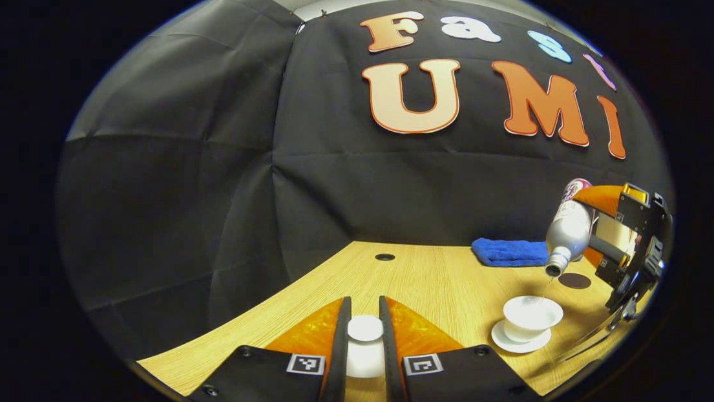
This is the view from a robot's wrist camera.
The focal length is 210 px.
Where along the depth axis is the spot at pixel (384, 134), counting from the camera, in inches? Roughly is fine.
It's about 25 in away.
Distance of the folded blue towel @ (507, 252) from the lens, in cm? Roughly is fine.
It's roughly 44 cm from the lens.
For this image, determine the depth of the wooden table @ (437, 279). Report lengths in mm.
I'd say 405 mm.
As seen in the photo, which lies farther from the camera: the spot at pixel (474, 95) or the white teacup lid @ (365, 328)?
I think the spot at pixel (474, 95).
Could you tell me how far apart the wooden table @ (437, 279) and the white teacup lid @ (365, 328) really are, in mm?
Straight line: 378 mm.
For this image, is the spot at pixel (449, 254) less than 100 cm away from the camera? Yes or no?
yes
